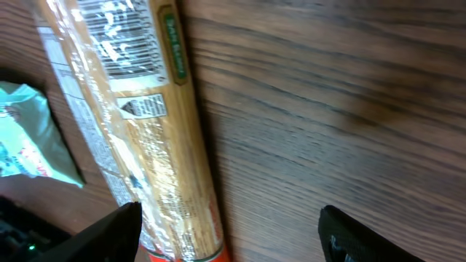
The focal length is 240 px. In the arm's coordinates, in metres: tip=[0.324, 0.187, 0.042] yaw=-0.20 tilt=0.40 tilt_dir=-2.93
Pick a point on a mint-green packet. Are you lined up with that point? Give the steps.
Mint-green packet: pixel (34, 155)
Where the gripper would land: (262, 146)
Error right in the image ≈ -0.192 m
Error up in the image ≈ -0.048 m
Image right, in the arm's axes = (cos(yaw), sin(yaw)) = (cos(-0.20), sin(-0.20)) = (0.980, -0.199)
Image up, in the arm's axes = (-sin(yaw), cos(yaw)) = (0.199, 0.980)
Move = error right * image right + error up * image up = -0.192 * (0.980, -0.199) + (-0.048) * (0.199, 0.980) = (-0.198, -0.009) m
New position = tip + move = (0.324, 0.187) + (-0.198, -0.009) = (0.126, 0.178) m
Length of the move = sqrt((-0.198)^2 + (-0.009)^2) = 0.198 m
Lined up (within 0.02 m)? 0.198 >= 0.02, so no
